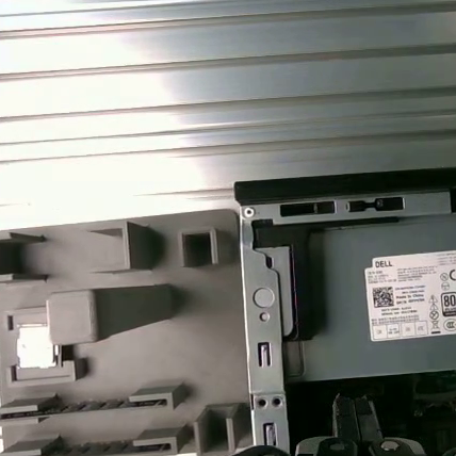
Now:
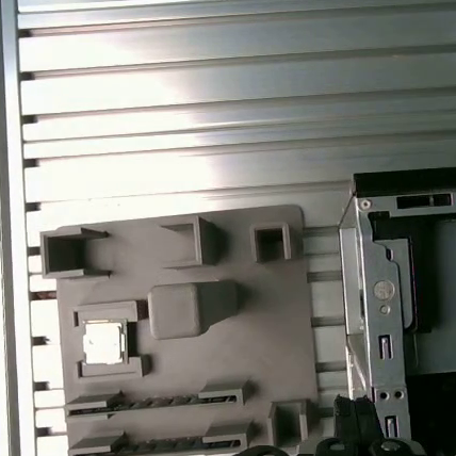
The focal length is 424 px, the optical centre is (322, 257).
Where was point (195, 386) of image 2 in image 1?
[130, 389]
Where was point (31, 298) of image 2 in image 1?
out of view
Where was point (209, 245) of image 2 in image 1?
[145, 249]
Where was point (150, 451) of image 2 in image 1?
[81, 454]
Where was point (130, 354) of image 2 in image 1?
[64, 357]
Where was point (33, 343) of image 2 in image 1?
out of view
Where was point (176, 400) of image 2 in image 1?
[109, 403]
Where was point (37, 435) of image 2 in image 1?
out of view
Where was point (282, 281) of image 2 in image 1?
[217, 285]
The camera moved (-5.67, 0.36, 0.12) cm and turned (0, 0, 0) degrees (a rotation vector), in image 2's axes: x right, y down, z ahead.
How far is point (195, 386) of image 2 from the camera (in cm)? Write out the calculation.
Match in image 1: (130, 389)
Lens distortion: small
With the camera's turn undone = (130, 389) rotated by (0, 0, 0) degrees = (130, 389)
Disparity in x = 130 - 195 = -65 px
Pixels from centre = 130 - 322 = -192 px
Depth = (focal length × move right - pixels from centre × move ahead) / disparity = (424 × (-5.67) - (-192) × 0.12) / (-65) = (-2404.08 - (-23.04)) / (-65) = -2381.04 / (-65) = 36.6 cm
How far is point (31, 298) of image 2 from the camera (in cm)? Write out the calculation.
Match in image 1: out of view, so can't triangulate
Estimated depth ≈ 37.3 cm
